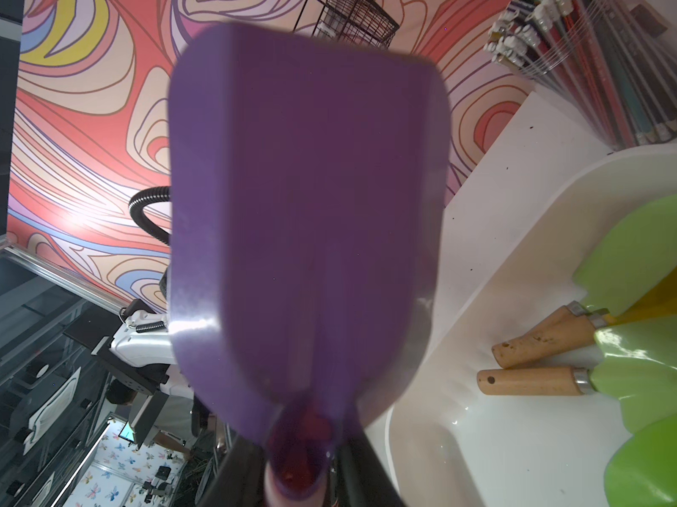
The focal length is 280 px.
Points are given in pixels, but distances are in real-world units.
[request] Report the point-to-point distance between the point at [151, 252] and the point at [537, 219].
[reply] 757 mm.
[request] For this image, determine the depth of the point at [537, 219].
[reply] 314 mm.
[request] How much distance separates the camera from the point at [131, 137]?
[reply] 558 mm.
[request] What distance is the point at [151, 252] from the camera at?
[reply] 663 mm.
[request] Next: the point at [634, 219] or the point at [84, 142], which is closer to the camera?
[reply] The point at [634, 219].
